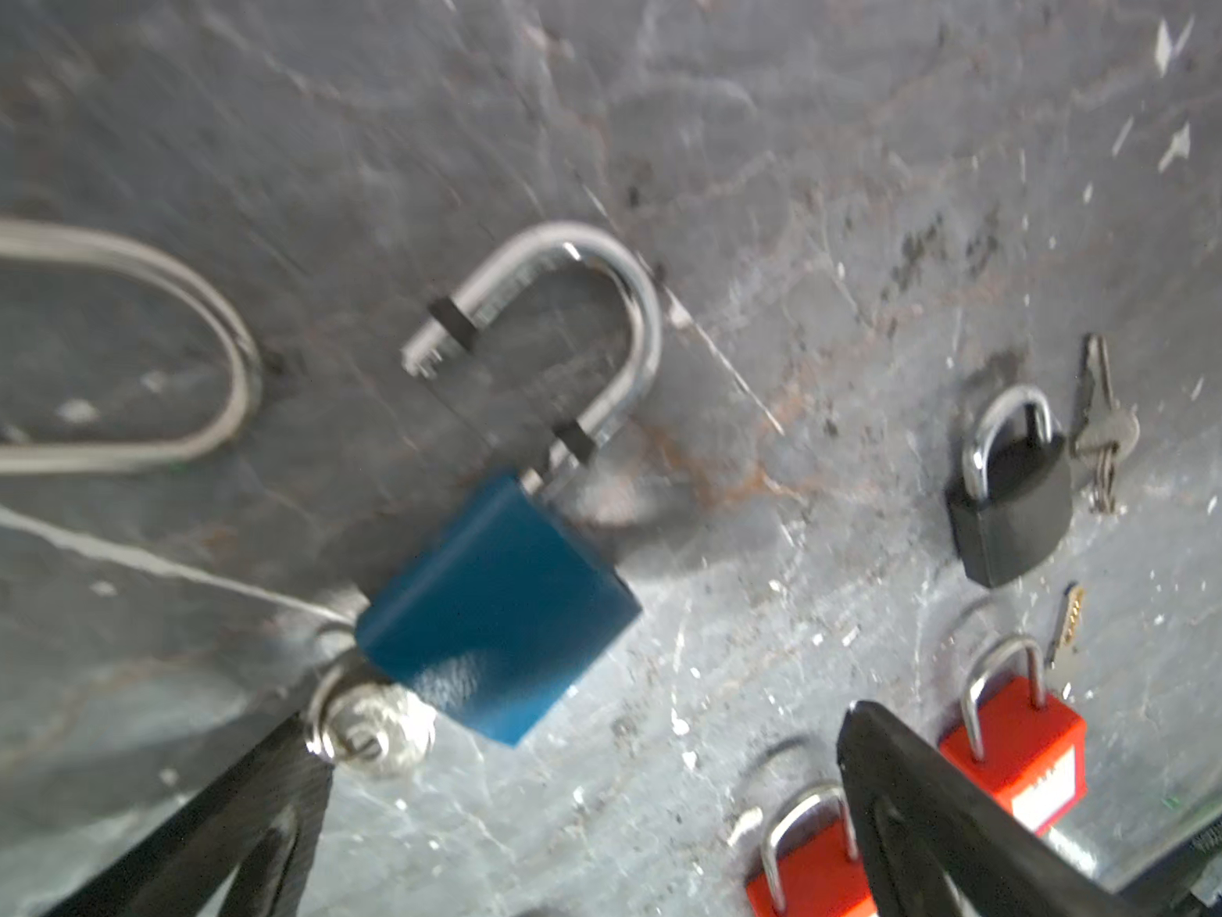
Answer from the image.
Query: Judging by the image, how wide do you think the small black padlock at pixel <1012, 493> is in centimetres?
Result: Close to 3.0 cm.
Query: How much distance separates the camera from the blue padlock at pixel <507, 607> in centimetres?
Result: Estimated at 8.6 cm.
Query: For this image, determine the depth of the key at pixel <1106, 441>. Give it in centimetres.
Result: The key at pixel <1106, 441> sits about 15.5 cm away.
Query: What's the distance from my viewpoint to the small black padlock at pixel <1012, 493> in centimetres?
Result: That's 13.0 cm.
